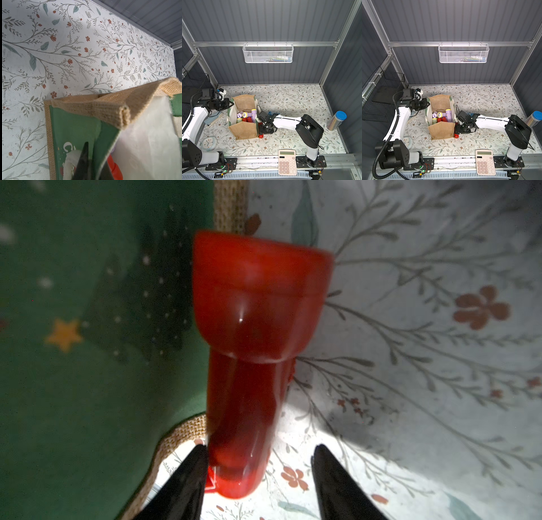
> Looking at this photo, would you say the red flashlight located at (258, 313) is nearer to the camera than point (374, 466)? True or false?
True
> Compute the depth of point (335, 324) in camera coordinates. [inches] A rough figure will do.
It's 3 inches away.
> Camera-wise, point (481, 251) or point (380, 405), which is closer?
Point (481, 251) sits closer.
> How far does point (285, 191) lie from the point of view of this shot in inches? A rough figure will do.
I'd estimate 3 inches.
> Depth-wise, which is further back, point (301, 392) or point (399, 306)?
Looks like point (301, 392).
> Not the pixel distance, the real one: how far is point (374, 466) from the red flashlight located at (258, 313) in inches? A rough figure will do.
Approximately 4 inches.
